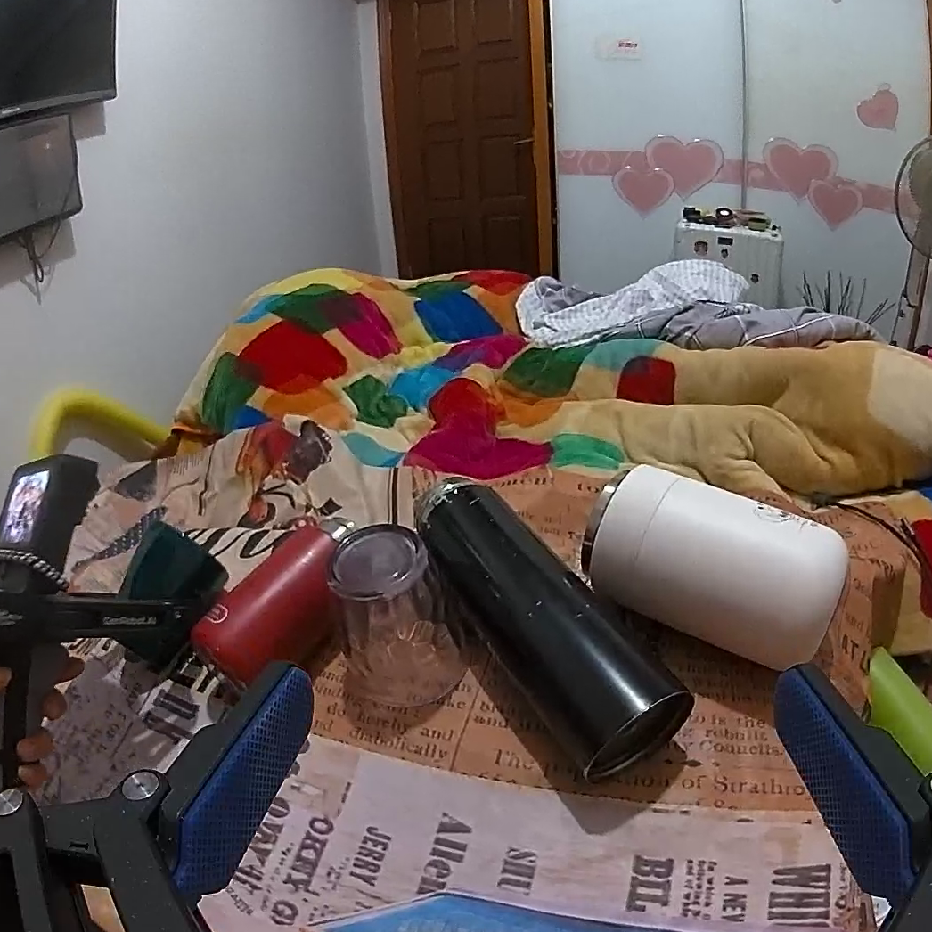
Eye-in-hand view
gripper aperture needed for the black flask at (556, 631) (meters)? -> 0.060 m.
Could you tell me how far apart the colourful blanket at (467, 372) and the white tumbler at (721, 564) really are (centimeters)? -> 63.8 cm.
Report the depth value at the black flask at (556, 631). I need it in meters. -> 0.263 m.
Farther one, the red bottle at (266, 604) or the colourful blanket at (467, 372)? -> The colourful blanket.
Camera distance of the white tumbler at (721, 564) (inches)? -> 10.8 in.
